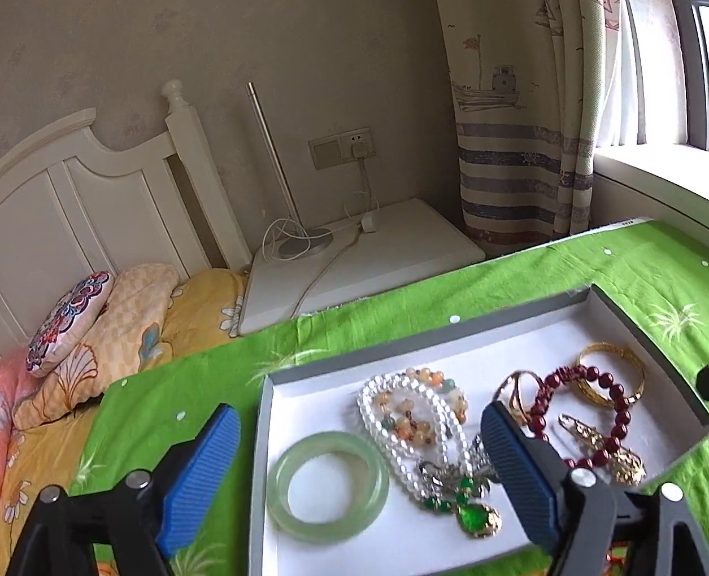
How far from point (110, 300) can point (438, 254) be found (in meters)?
0.832

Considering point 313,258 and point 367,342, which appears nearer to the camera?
point 367,342

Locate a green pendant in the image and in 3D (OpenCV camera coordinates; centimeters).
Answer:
[477,518], at (6.9, 12.6, 15.3)

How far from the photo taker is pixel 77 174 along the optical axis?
2.457 feet

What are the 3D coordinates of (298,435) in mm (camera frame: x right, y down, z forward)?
(-42, 108, 239)

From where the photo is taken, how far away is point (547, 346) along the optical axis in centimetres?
24.7

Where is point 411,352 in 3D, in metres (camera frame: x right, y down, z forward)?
(0.045, 0.050, 0.266)

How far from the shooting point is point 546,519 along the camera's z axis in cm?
5.5

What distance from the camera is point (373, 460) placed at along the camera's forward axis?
0.192 m

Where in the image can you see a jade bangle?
[327,485]

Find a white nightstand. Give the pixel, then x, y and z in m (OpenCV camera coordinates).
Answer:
(362, 261), at (0.018, -0.057, 0.758)

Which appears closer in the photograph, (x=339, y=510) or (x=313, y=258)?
(x=339, y=510)

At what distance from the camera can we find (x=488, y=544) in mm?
141

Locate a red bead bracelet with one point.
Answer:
[583, 414]

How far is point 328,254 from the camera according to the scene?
32.89 inches

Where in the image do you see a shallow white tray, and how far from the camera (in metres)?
[340, 572], 0.148 metres

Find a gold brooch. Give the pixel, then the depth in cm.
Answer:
[600, 448], 15.4 cm

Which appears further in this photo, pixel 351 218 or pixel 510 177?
pixel 351 218

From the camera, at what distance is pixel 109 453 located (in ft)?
0.853

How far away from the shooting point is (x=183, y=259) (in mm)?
952

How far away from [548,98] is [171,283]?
40.44 inches

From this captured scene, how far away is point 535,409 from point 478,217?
0.627m

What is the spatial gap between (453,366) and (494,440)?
0.169m
